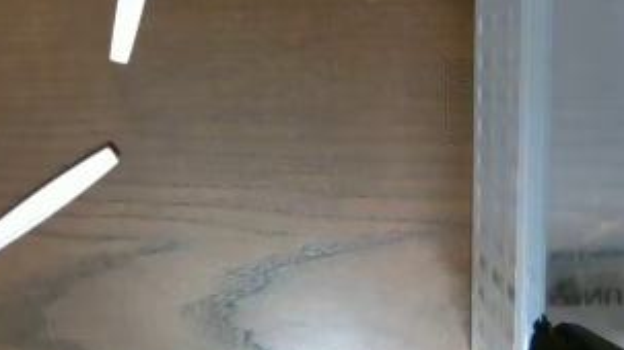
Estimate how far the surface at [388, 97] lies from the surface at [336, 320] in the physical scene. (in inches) It comes to 3.9 in.
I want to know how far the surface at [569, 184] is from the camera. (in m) 0.299 m or so.
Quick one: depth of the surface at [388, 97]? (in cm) 28.9 cm, roughly.
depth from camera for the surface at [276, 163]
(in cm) Maybe 29.0 cm.
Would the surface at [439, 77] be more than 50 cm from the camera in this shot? Nope
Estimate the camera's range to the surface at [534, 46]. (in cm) Approximately 20.5 cm.
